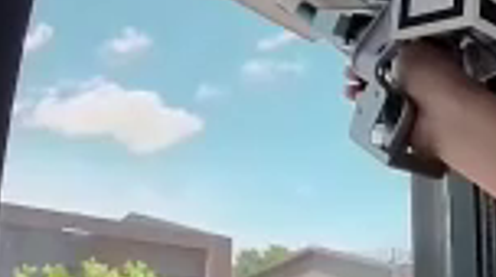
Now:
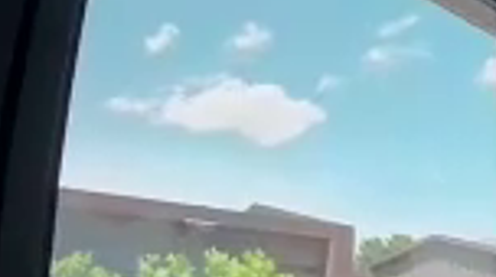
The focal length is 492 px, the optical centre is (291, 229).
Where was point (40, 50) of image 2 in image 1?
out of view
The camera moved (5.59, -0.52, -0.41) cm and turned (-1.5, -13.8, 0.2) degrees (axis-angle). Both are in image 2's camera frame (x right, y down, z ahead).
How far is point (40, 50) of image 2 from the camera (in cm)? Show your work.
In image 1: out of view, so can't triangulate
Depth ≈ 32.9 cm
